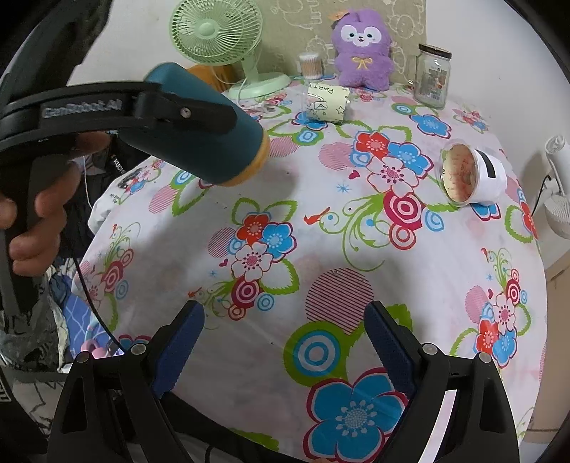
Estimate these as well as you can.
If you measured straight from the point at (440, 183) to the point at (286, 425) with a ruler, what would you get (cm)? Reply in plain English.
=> The real-world distance between the point at (440, 183) and the point at (286, 425) is approximately 30.5 cm.
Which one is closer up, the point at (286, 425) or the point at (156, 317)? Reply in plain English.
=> Of the point at (286, 425) and the point at (156, 317), the shallower in depth is the point at (286, 425).
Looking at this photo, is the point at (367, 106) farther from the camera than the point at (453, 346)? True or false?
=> True.
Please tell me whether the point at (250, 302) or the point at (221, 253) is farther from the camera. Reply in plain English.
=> Of the point at (250, 302) and the point at (221, 253), the camera is farther from the point at (221, 253).
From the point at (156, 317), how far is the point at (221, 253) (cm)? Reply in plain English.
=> distance from the point at (156, 317) to the point at (221, 253) is roughly 10.4 cm
